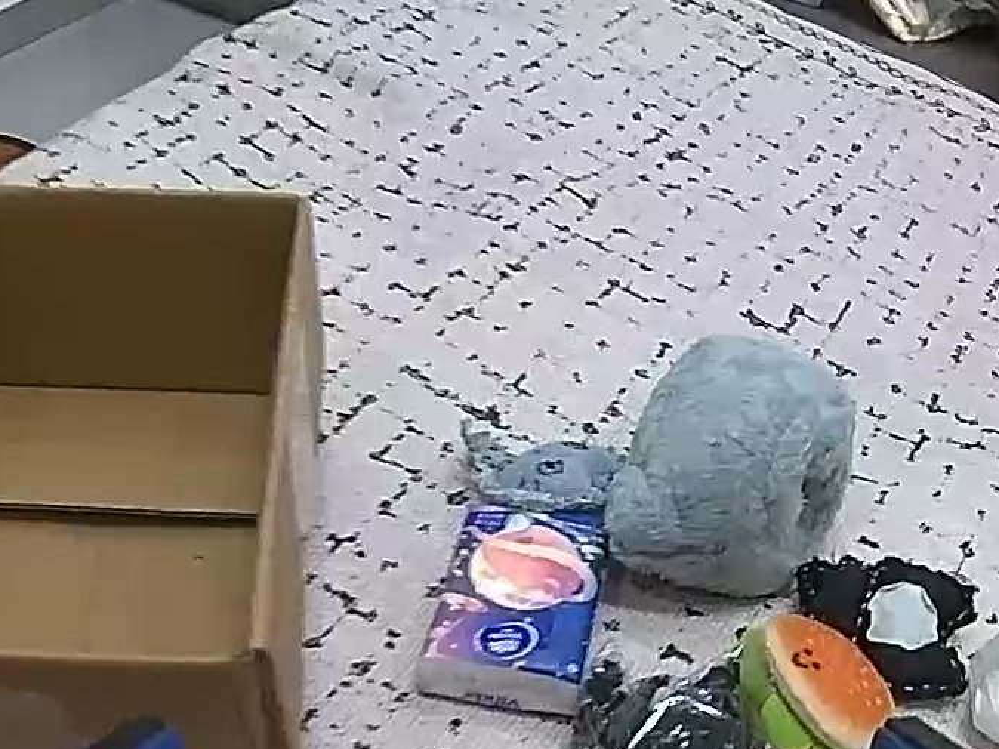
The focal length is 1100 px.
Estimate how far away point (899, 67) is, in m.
0.76
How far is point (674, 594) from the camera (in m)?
0.39
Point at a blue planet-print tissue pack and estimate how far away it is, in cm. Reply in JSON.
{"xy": [520, 591], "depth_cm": 35.8}
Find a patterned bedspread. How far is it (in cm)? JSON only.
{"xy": [569, 163], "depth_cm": 58.0}
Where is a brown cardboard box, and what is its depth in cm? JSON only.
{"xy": [18, 524], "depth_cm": 37.1}
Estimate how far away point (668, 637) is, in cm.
37.3
